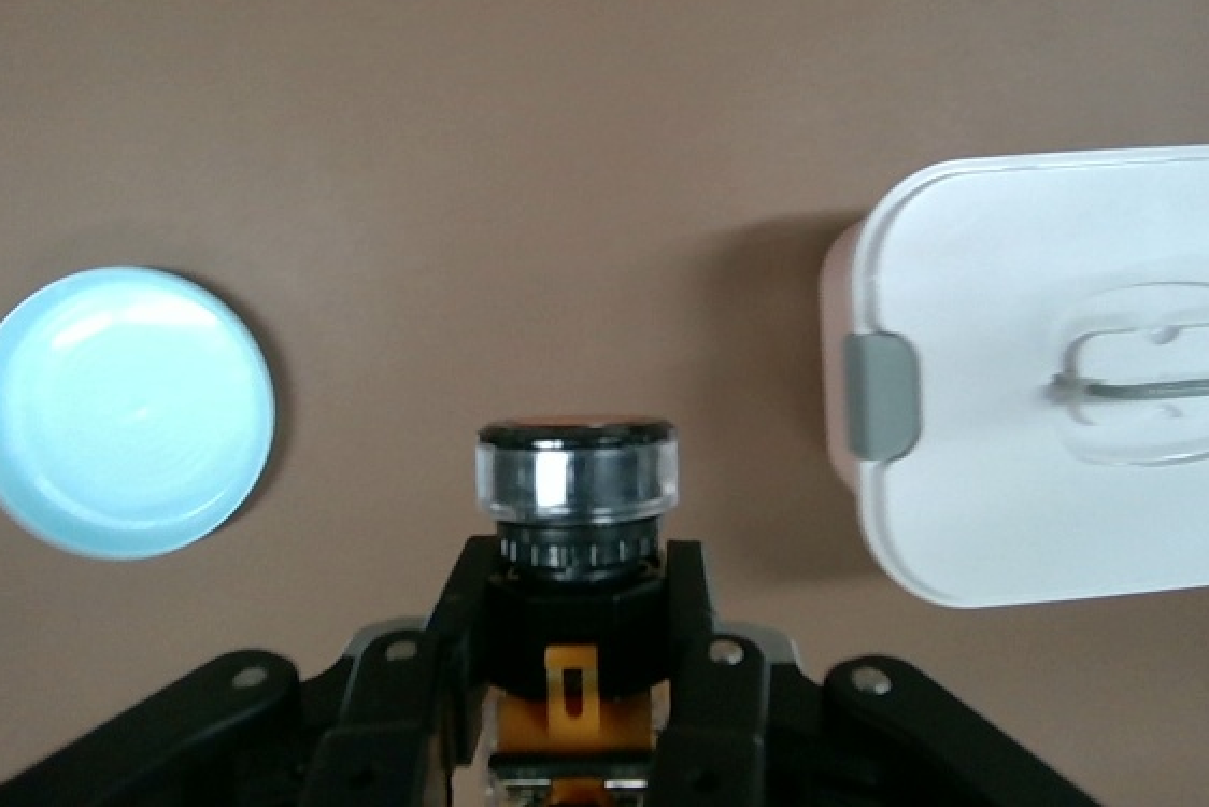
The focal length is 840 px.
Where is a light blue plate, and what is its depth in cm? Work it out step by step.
Position in the image: (119, 392)
Endpoints: (121, 267), (121, 558)
Size in pixels = 558 - 267 = 291 px
Real size ≈ 18.7 cm
Depth = focal length * real size / size in pixels = 840 * 18.7 / 291 = 54.0 cm
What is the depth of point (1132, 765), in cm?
61.4
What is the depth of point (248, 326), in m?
0.55
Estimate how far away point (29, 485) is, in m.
0.53
